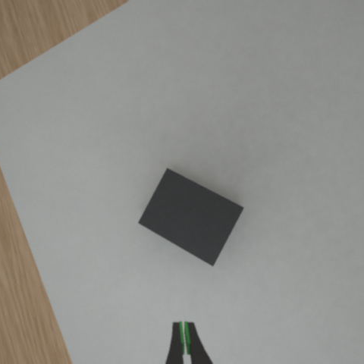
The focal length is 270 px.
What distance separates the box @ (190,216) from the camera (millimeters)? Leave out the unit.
226
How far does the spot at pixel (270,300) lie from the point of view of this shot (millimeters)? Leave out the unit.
237
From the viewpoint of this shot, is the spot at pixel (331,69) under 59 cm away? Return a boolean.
True
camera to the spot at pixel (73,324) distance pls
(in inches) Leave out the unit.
10.2
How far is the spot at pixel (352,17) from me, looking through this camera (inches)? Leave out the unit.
9.9
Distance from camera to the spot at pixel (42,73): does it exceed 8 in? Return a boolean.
True
